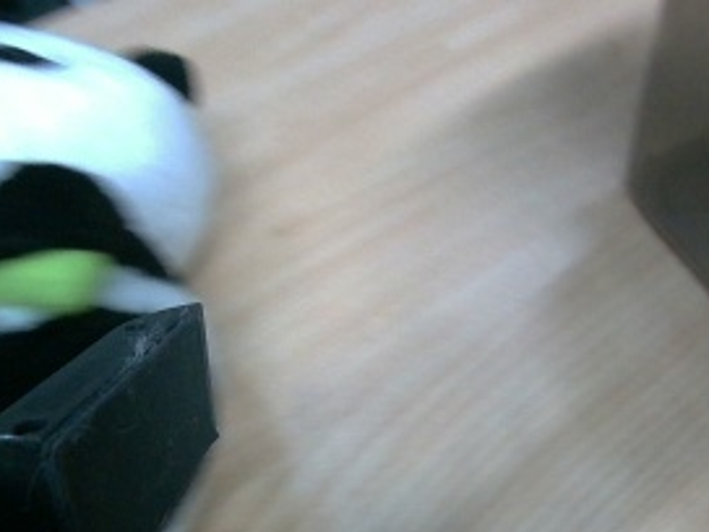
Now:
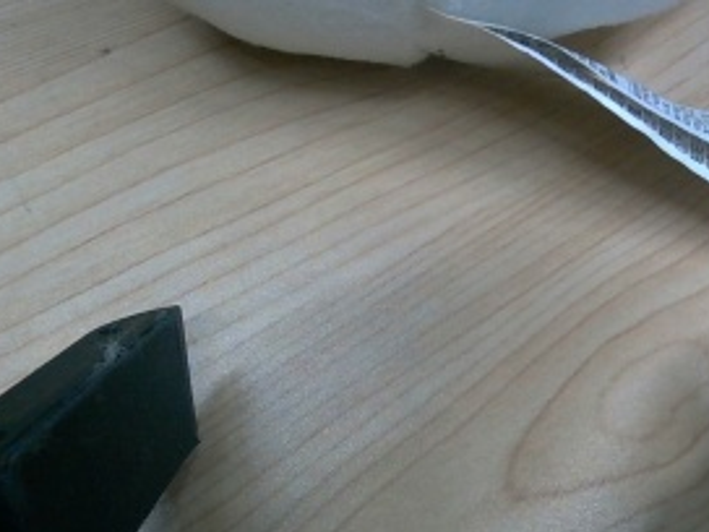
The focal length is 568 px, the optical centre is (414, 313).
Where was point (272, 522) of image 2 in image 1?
out of view
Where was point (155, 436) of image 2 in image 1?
on the gripper
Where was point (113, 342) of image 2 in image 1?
on the gripper
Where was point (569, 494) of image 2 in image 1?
out of view
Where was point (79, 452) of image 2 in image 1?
on the gripper
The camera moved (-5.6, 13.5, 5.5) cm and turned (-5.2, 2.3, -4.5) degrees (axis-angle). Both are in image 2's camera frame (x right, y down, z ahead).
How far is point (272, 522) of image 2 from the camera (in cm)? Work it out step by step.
Same point in image 1: out of view, so can't triangulate
Depth by eye ≈ 9.0 cm
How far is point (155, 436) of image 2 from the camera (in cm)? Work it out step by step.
Same point in image 1: it moves with the camera, so can't triangulate
Depth by eye ≈ 7.5 cm
